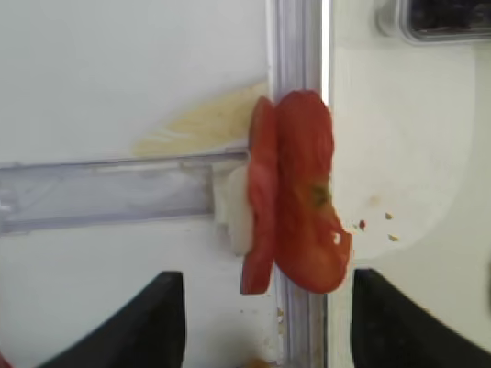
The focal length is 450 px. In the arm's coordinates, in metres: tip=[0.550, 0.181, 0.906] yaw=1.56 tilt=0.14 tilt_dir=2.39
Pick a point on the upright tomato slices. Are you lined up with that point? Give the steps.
Upright tomato slices: at (295, 219)
Spot straight below the gripper: (250, 218)
Offset right in the picture ≈ 0.020 m
Offset up in the picture ≈ -0.003 m
Picture right, in the arm's axes = (cos(yaw), sin(yaw)) = (cos(1.56), sin(1.56)) = (0.011, 1.000)
Picture up, in the arm's axes = (-sin(yaw), cos(yaw)) = (-1.000, 0.011)
Move = offset right * picture right + offset up * picture up = 0.020 * (0.011, 1.000) + (-0.003) * (-1.000, 0.011) = (0.003, 0.020) m
Target = tip + move = (0.550, 0.181) + (0.003, 0.020) = (0.553, 0.201) m
Distance to move = sqrt(0.003^2 + 0.020^2) = 0.02022 m
Lined up (within 0.02 m)? 0.02022 >= 0.02, so no
